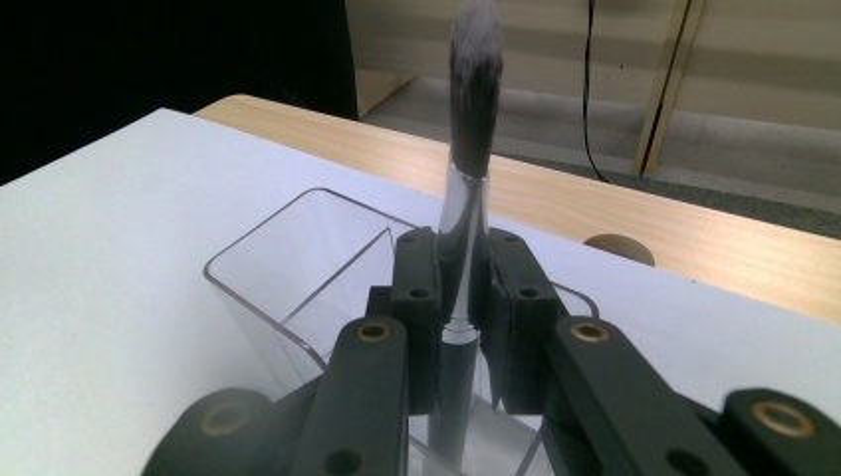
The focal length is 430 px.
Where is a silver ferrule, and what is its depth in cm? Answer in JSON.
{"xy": [463, 229], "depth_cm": 8.5}
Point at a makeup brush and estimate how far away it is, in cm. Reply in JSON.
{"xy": [477, 40], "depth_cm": 6.8}
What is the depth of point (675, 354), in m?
0.221
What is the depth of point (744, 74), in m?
1.093
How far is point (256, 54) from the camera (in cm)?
101.7
